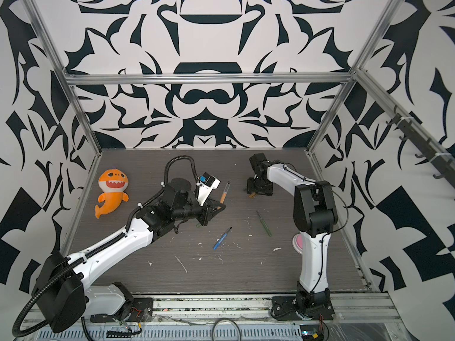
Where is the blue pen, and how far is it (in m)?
(222, 238), 0.912 m
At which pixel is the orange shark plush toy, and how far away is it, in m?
(113, 183), 0.988 m
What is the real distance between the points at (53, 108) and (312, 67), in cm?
108.8
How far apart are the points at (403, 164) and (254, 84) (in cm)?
62.4
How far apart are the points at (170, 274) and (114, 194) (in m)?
0.412
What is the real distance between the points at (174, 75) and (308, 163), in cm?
84.7
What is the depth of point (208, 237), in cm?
91.9
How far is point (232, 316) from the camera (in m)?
0.742
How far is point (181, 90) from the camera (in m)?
1.035
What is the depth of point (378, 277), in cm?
82.9
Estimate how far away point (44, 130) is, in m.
0.854
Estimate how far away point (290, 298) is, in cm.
77.0
